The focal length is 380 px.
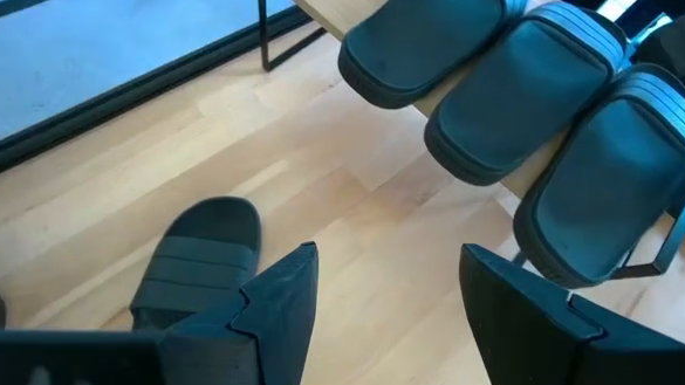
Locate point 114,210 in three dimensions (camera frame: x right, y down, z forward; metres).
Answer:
(-0.230, 0.018, 0.380)

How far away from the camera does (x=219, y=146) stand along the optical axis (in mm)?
429

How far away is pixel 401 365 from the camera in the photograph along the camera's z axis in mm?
374

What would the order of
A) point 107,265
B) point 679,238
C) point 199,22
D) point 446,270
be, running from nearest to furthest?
point 679,238, point 107,265, point 446,270, point 199,22

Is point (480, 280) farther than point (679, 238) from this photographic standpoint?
No

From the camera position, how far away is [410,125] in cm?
48.8

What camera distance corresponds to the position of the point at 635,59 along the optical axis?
43.1 centimetres

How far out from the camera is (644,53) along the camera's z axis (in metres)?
0.421

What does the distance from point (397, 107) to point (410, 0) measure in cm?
9.8

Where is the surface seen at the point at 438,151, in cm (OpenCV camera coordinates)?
(7.1, -3.0, 28.0)

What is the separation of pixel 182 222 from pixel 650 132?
1.302ft

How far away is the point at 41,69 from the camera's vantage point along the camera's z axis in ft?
4.555

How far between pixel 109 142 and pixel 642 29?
2.814ft

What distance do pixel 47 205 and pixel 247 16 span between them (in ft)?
4.975

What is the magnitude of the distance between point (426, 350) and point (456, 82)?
10.34 inches

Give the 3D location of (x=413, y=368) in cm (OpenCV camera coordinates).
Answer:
(7.2, 17.6, 37.5)

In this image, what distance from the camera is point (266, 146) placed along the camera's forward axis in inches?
17.31

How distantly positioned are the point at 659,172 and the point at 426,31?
0.667 feet

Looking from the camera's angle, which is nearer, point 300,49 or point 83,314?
point 83,314

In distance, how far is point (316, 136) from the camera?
1.501ft

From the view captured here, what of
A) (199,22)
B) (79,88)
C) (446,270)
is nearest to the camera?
(446,270)

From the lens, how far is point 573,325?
6.1 cm

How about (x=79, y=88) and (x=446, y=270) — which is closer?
(x=446, y=270)
